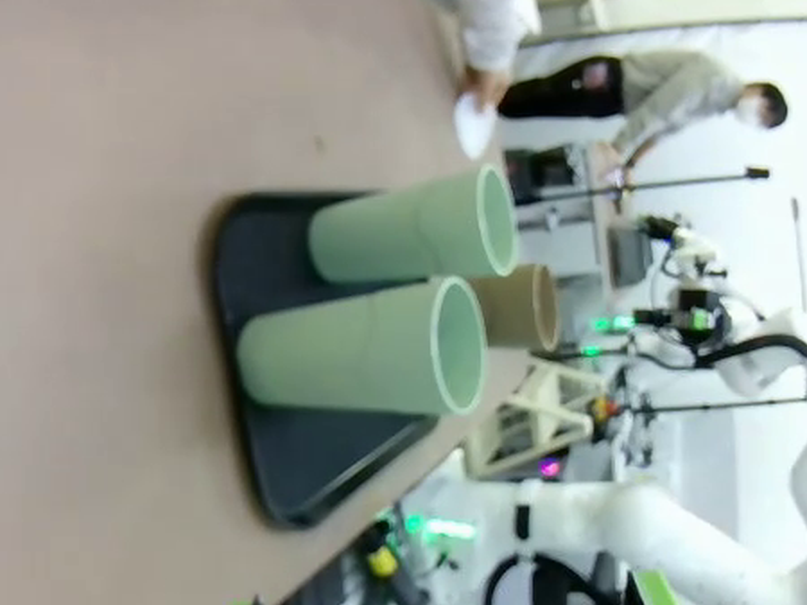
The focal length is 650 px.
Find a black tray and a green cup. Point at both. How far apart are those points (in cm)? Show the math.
Black tray: at (309, 456), depth ≈ 52.9 cm
Green cup: at (452, 225), depth ≈ 47.0 cm
Difference in the image plane ≈ 21.1 cm
Depth difference = 52.9 - 47.0 = 5.9 cm
Straight-line distance = √(difference in the image plane² + depth difference²) = √(21.1² + 5.9²) = 21.9 cm
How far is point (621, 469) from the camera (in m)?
2.161
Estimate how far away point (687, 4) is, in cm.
268.5
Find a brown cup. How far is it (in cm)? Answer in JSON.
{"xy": [520, 300], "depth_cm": 59.3}
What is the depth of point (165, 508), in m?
0.391
